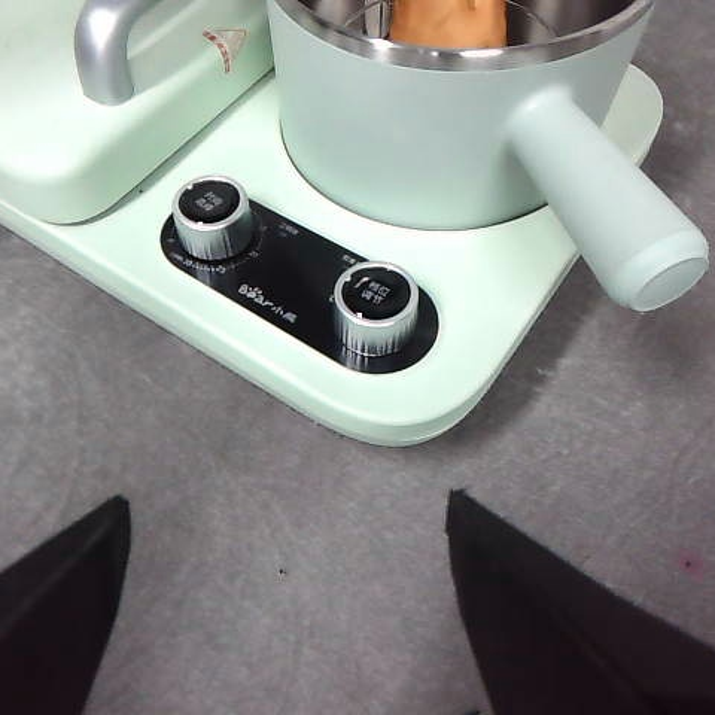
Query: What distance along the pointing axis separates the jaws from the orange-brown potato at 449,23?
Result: 24.9 cm.
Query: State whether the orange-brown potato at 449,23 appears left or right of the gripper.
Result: Right.
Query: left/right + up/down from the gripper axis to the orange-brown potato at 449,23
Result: Right by 7.6 cm, then up by 10.3 cm.
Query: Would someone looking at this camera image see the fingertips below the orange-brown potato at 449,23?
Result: Yes.
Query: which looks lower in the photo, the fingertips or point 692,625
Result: Point 692,625.
